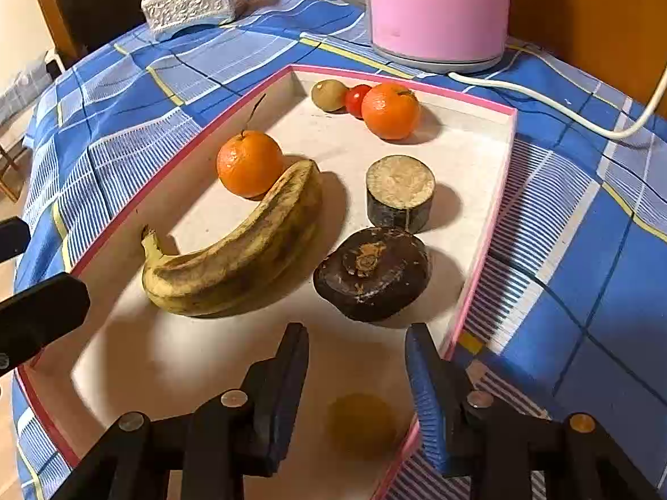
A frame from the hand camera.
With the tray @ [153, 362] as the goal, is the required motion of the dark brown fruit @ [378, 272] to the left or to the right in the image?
left

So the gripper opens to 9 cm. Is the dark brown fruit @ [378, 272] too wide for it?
no

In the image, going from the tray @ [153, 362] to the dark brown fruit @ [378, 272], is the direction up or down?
up

